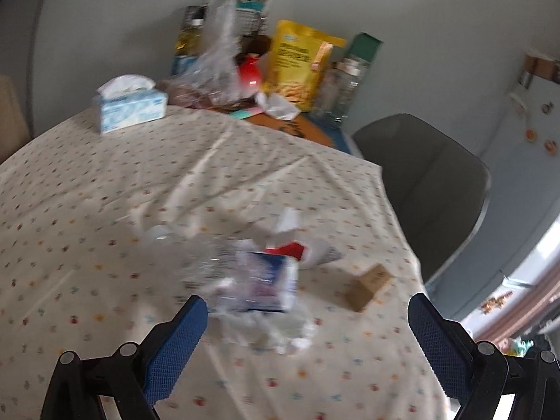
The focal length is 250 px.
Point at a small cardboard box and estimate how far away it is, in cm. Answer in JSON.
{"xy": [376, 279], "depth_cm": 24.1}
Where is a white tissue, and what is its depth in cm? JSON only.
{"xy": [125, 84], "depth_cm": 32.3}
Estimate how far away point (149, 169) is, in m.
0.293
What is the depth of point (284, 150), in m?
0.474
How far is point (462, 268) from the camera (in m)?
1.023
